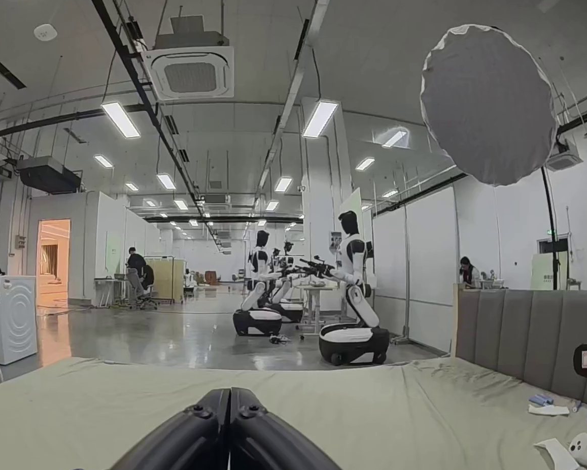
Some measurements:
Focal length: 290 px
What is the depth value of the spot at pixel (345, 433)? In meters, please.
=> 0.63 metres.
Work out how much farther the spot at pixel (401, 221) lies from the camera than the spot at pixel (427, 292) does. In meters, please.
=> 0.69 metres.
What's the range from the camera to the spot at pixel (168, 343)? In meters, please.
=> 3.34 metres.
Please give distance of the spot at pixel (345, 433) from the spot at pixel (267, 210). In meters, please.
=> 8.51 metres.
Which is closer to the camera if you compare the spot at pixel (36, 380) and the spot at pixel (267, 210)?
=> The spot at pixel (36, 380).
